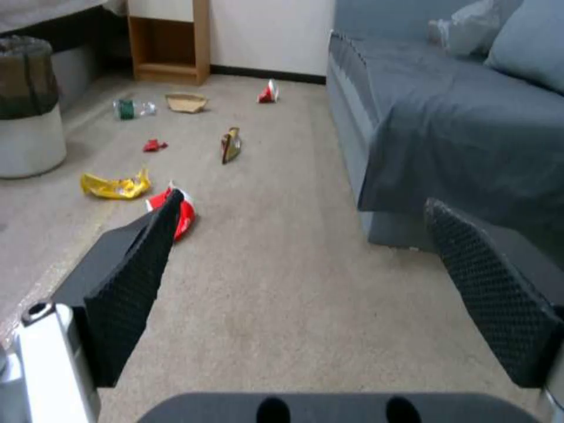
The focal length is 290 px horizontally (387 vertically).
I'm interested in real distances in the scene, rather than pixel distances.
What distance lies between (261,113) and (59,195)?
2.967ft

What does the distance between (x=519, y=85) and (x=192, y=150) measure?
103.0cm

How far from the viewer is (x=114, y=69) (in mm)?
1816

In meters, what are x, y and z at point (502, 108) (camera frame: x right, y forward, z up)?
(0.444, 0.581, 0.155)

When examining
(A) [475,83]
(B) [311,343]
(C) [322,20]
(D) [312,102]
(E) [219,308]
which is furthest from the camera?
(C) [322,20]

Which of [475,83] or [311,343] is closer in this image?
[311,343]

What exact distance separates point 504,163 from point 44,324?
735mm

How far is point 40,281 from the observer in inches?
22.48

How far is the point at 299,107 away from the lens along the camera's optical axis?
5.108 ft

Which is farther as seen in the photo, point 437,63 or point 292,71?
point 292,71

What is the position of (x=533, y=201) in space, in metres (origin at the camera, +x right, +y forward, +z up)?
(0.533, 0.609, 0.014)

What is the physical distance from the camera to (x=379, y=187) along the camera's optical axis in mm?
609

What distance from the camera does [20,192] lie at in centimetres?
78.2

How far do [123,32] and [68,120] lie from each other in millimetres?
704

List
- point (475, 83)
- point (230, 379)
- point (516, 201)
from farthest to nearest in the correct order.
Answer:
point (475, 83), point (516, 201), point (230, 379)

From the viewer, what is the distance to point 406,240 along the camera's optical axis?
0.705 metres

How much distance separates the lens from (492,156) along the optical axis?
585mm

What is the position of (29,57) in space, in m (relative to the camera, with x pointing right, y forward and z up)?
(-0.675, 0.756, 0.305)

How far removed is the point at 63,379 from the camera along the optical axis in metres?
0.055

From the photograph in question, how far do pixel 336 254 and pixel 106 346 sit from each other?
0.651 meters

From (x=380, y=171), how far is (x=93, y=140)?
40.58 inches

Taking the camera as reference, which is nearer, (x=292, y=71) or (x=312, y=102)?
(x=312, y=102)

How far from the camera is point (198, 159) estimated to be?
3.360 feet
